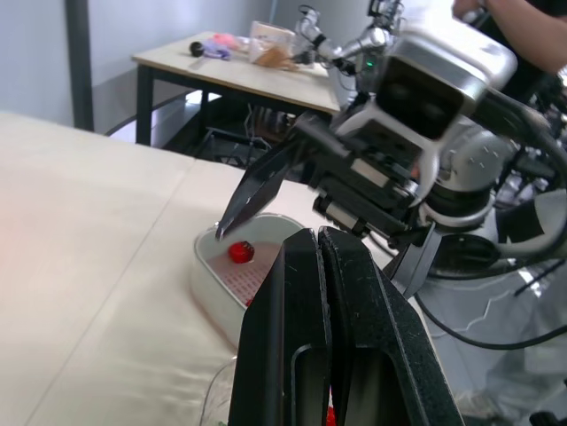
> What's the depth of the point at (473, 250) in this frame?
~12.1 inches
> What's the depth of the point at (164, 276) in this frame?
~16.6 inches
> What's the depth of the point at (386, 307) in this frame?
~2.6 inches
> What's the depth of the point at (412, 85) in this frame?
~5.5 inches
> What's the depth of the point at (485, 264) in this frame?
~12.1 inches
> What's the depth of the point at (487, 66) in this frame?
~5.1 inches
